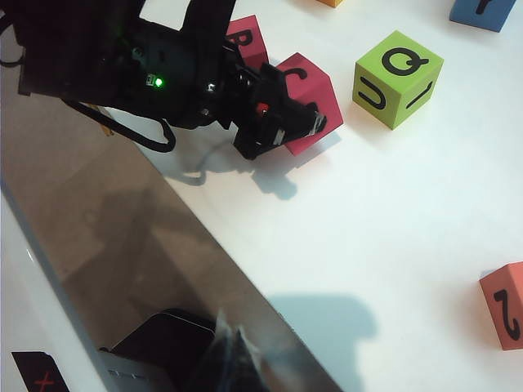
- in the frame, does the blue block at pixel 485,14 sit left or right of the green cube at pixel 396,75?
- Right.
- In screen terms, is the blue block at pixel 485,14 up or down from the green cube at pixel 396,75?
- Up.
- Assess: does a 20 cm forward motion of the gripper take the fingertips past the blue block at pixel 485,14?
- No.
